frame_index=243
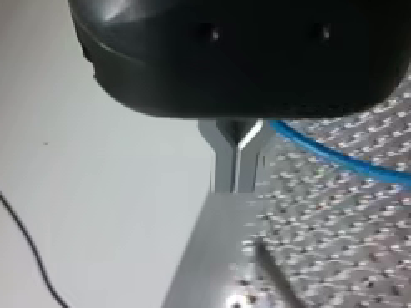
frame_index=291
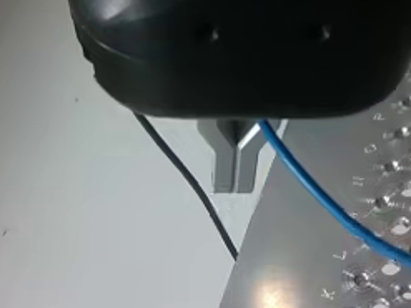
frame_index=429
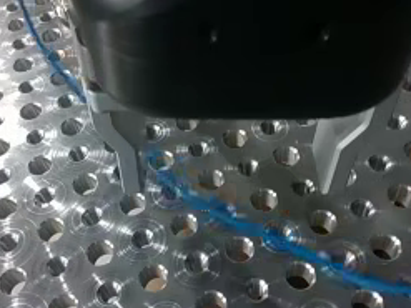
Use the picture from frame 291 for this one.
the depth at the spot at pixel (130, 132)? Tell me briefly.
Approximately 1323 mm.

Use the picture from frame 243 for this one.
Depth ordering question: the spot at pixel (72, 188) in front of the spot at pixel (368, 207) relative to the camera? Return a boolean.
False

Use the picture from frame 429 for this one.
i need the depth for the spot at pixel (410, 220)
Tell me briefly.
162 mm or so.

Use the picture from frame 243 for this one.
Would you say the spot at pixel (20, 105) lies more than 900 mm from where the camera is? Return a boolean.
True

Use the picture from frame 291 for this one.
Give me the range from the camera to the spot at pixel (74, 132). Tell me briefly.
The camera is 1384 mm from the spot at pixel (74, 132).

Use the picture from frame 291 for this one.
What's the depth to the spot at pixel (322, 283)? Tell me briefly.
Close to 240 mm.

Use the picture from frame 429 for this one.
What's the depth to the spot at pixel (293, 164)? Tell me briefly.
Depth: 178 mm.

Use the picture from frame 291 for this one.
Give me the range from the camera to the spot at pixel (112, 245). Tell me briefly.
The depth is 1189 mm.

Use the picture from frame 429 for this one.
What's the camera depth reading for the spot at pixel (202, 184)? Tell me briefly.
177 mm, roughly.

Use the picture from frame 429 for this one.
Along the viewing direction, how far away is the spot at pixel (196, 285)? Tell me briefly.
I'd say 155 mm.

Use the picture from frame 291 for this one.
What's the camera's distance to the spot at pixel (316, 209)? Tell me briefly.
Roughly 260 mm.

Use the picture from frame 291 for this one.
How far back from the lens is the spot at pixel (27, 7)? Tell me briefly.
1756 mm or so.

